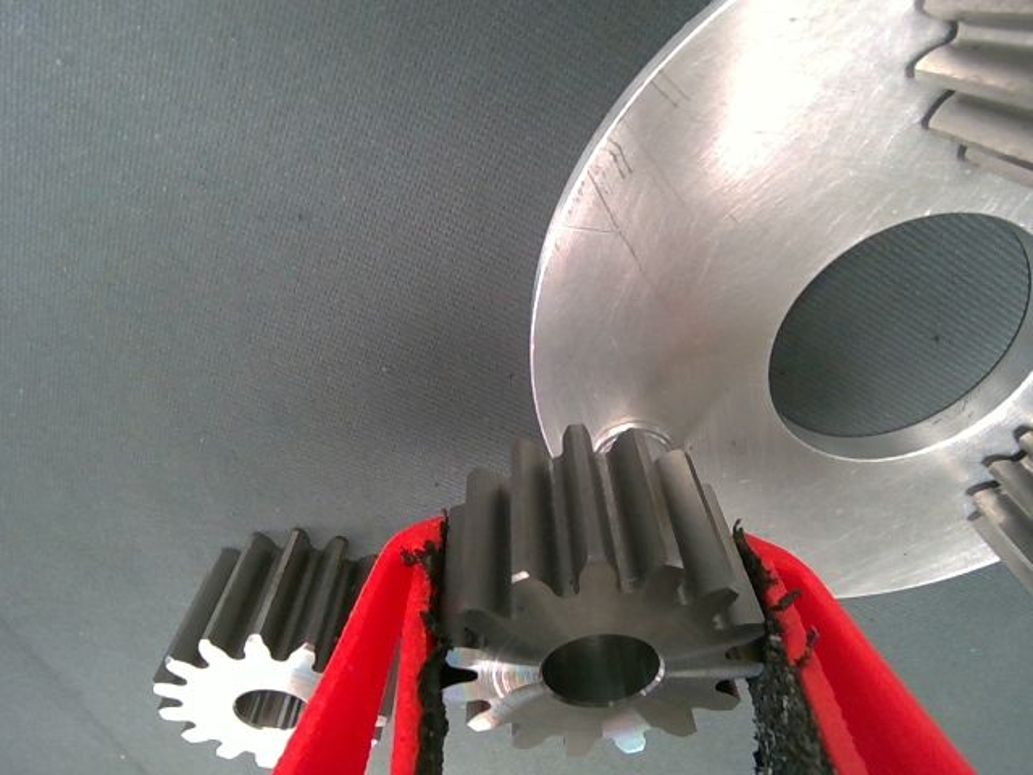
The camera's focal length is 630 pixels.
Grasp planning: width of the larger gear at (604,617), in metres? 0.038 metres
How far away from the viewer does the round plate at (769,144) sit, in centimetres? 9.5 centimetres
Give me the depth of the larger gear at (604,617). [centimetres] 7.5 centimetres
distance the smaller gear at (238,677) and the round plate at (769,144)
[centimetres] 14.2 centimetres
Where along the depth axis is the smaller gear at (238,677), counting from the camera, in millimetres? 130 millimetres
